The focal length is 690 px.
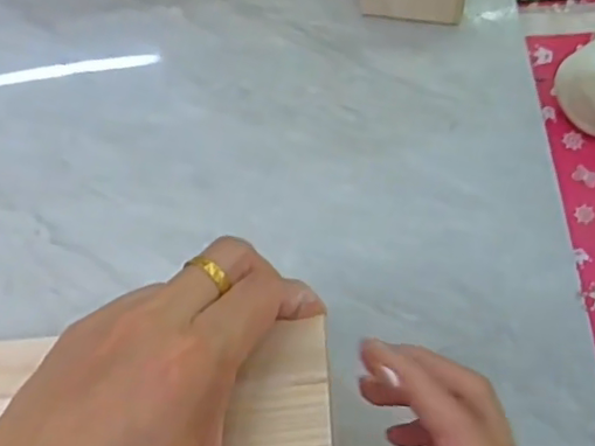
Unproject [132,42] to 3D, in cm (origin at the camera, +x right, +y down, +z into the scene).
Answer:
(-11.5, -12.9, 52.5)

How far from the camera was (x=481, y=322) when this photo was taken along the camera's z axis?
1.354ft

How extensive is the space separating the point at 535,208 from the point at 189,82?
0.838ft

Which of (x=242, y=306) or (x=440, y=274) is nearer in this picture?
(x=242, y=306)

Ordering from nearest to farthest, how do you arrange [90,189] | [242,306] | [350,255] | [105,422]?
[105,422] < [242,306] < [350,255] < [90,189]

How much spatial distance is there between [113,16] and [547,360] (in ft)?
1.288

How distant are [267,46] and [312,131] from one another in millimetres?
79

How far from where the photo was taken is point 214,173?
47.9cm

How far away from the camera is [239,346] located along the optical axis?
24.9 cm

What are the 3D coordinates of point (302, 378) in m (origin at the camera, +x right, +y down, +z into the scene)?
(0.002, 0.065, 0.288)

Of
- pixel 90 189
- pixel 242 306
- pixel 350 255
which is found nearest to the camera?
pixel 242 306

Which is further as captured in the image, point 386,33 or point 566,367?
point 386,33

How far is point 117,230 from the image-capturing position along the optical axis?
1.548 feet

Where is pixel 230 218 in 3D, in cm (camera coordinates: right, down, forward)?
(-4.2, -0.2, 46.3)

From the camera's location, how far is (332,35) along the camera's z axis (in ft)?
1.671

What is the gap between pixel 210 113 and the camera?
49.4cm

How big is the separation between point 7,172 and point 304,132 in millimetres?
197

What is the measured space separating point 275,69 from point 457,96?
13.1 centimetres

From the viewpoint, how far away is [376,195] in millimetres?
452

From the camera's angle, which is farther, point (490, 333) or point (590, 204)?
point (590, 204)

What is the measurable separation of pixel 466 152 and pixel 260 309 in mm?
252

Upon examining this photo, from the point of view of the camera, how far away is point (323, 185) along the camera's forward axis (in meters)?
0.460

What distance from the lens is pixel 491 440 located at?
25.9 cm
